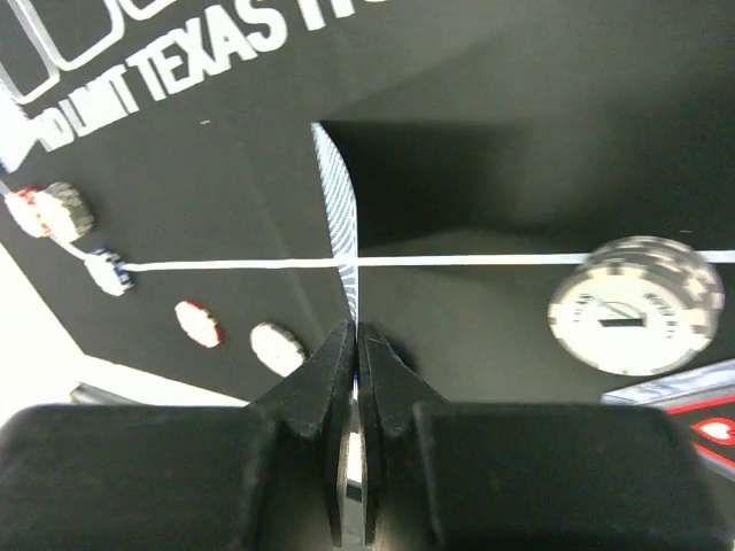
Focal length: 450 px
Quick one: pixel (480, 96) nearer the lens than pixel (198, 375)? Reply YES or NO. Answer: YES.
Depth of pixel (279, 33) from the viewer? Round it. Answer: 16cm.
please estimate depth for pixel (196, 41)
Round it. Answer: 19cm.
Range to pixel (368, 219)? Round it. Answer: 19cm.
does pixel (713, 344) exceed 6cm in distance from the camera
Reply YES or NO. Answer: YES.
